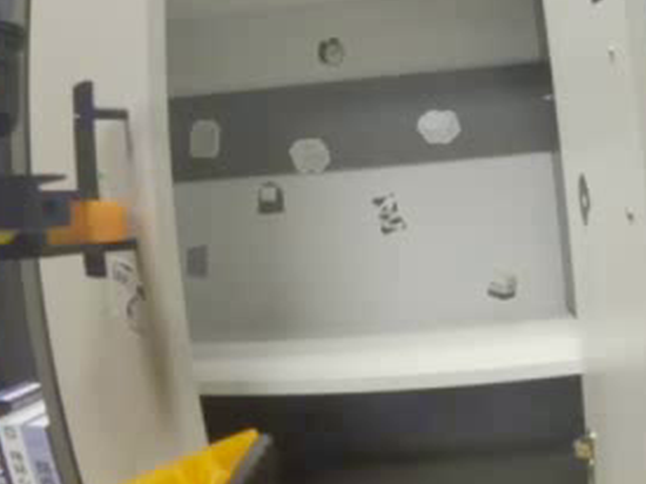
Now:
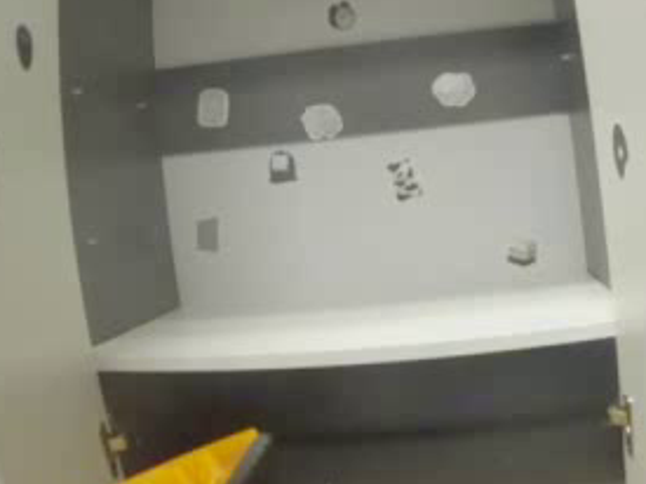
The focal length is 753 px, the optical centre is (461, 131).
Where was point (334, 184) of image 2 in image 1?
[321, 216]
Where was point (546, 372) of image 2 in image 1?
[517, 405]
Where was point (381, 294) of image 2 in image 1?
[363, 323]
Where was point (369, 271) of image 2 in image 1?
[352, 300]
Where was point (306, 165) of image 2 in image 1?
[294, 197]
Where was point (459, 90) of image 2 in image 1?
[443, 127]
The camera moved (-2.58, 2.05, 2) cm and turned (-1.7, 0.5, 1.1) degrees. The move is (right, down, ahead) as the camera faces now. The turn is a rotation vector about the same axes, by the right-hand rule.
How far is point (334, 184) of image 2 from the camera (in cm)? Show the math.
Match in image 1: (321, 216)
Lens distortion: too large to triangulate
Depth ≈ 84.4 cm
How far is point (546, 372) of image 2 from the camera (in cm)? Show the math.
Match in image 1: (517, 405)
Lens distortion: too large to triangulate
Depth ≈ 86.1 cm
